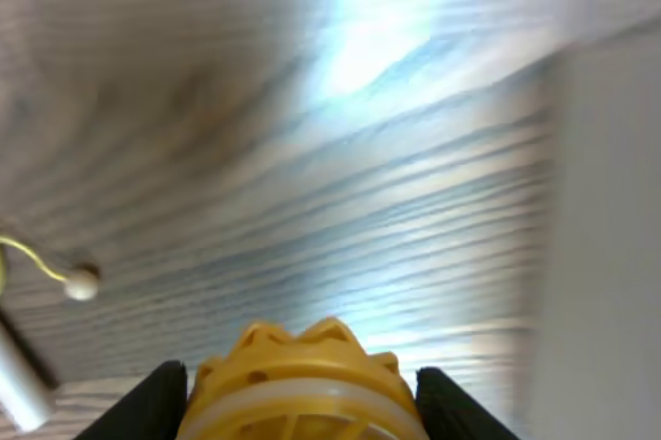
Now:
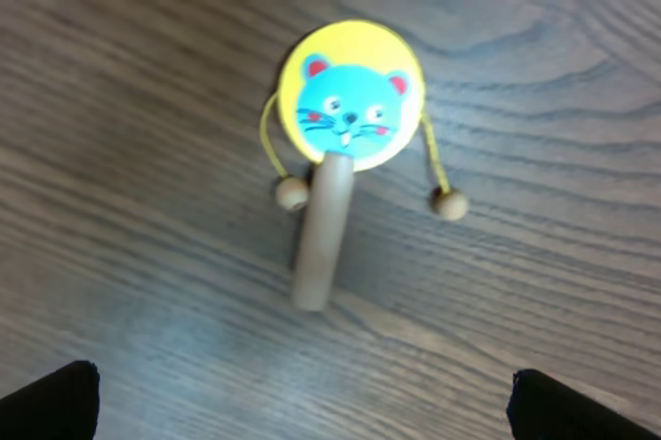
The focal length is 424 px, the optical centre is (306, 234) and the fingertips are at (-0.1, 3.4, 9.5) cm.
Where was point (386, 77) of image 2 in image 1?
out of view
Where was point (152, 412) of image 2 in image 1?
out of view
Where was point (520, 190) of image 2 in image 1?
[140, 232]
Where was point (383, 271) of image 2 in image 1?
[94, 354]
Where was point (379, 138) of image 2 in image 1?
out of view
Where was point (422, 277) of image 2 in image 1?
[129, 339]
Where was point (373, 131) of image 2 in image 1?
out of view
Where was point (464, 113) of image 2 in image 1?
[32, 206]
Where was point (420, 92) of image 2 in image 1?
out of view
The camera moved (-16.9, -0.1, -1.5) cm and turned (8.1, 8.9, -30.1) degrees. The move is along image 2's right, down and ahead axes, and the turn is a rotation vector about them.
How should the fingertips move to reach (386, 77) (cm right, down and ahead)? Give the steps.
In image 1: out of view, so can't triangulate
Estimated depth ≈ 14.3 cm
Right of the camera = (x - centre x) * depth / focal length = (386 - 306) * 14.3 / 424 = 2.7 cm
Down from the camera = (y - centre y) * depth / focal length = (77 - 234) * 14.3 / 424 = -5.3 cm
Offset = (right, down, depth) - fingertips = (2.7, -5.3, 14.3) - (-0.1, 3.4, 9.5) = (2.8, -8.7, 4.8) cm
Is that point where the fingertips would close? no
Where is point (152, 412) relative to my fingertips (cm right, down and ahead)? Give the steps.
In image 1: out of view, so can't triangulate
Estimated depth ≈ 19.1 cm
Right of the camera = (x - centre x) * depth / focal length = (152 - 306) * 19.1 / 424 = -6.9 cm
Down from the camera = (y - centre y) * depth / focal length = (412 - 234) * 19.1 / 424 = 8.0 cm
Offset = (right, down, depth) - fingertips = (-6.9, 8.0, 19.1) - (-0.1, 3.4, 9.5) = (-6.8, 4.6, 9.6) cm
Is that point where the fingertips would close? no
